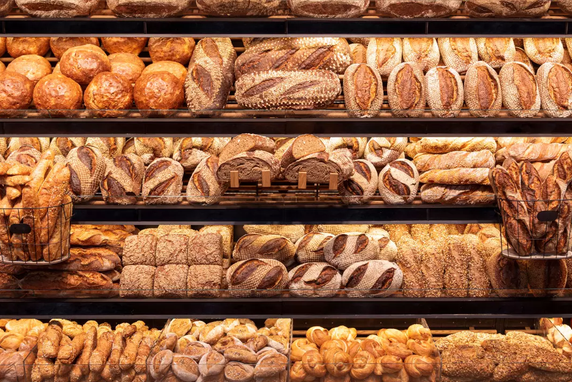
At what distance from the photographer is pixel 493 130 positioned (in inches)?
110

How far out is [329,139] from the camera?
3111 mm

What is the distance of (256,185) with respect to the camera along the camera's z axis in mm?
2854

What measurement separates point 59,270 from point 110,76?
1055 millimetres

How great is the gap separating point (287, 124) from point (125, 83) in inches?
36.4

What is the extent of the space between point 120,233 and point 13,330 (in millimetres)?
744

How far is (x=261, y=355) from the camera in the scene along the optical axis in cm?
255

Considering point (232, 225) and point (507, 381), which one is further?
point (232, 225)

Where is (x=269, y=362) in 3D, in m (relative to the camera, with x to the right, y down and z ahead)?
(-0.08, 0.81, 2.52)

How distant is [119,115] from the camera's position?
9.16ft

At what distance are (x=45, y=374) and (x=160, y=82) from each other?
1557 mm

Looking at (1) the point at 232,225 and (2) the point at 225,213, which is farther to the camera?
(1) the point at 232,225

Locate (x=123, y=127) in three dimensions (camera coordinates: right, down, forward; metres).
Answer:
(-0.84, -0.33, 2.76)

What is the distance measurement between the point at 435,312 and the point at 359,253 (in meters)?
0.47

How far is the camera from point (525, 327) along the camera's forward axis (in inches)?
115

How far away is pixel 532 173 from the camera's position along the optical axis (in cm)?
256

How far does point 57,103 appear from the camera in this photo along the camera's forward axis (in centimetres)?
281

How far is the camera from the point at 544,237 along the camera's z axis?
254 cm

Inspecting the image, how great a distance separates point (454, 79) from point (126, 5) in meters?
1.79

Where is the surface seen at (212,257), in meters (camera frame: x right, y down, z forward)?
(-0.38, 0.35, 2.78)
